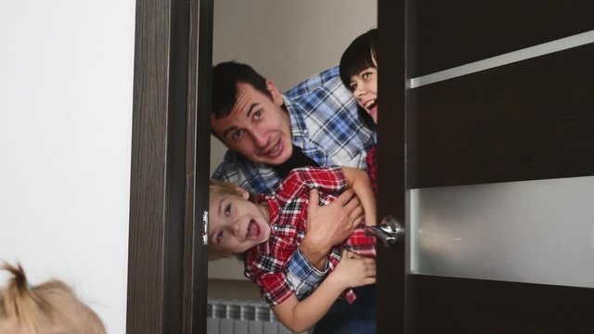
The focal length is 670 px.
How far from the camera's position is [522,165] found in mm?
1178

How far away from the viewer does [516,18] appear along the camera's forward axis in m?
1.21

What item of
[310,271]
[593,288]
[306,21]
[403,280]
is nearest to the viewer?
[593,288]

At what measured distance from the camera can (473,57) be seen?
4.21 ft

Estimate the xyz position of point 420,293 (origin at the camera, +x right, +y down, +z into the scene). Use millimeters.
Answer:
(252, 257, 1355)

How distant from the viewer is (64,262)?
1.64m

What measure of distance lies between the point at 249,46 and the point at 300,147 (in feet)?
3.02

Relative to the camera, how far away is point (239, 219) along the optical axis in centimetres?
257

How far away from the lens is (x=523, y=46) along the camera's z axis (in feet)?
3.90

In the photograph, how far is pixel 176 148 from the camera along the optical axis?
1575 millimetres

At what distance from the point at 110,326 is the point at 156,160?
40cm

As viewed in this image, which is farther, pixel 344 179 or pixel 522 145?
pixel 344 179

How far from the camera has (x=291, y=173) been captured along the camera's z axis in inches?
100

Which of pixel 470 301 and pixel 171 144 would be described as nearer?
pixel 470 301

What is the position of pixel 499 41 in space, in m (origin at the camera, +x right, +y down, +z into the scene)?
(0.38, -0.23, 1.23)

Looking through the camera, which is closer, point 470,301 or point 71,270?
point 470,301

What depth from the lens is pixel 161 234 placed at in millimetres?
1521

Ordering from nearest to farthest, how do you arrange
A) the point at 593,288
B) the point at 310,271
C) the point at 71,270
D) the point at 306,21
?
the point at 593,288 → the point at 71,270 → the point at 310,271 → the point at 306,21

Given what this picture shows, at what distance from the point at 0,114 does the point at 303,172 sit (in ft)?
3.66

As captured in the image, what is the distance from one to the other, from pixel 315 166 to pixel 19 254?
3.98 ft

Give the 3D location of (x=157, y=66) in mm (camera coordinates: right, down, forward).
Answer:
(-327, -236, 1563)

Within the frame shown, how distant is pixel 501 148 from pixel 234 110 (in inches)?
64.4

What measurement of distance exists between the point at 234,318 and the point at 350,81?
1.39 meters
